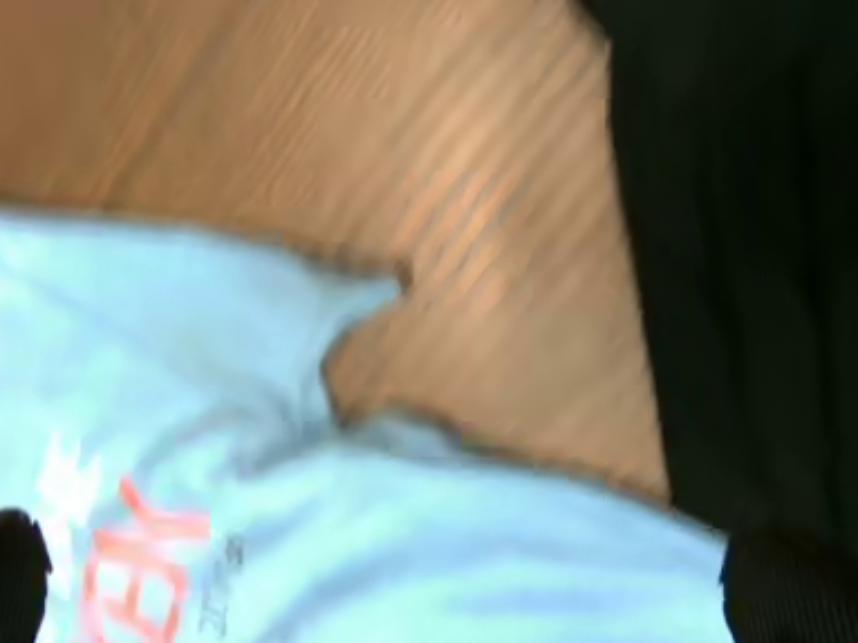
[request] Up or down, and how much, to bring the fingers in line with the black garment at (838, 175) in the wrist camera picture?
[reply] 0.6 cm up
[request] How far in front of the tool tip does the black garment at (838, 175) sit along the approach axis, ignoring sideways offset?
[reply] 15.5 cm
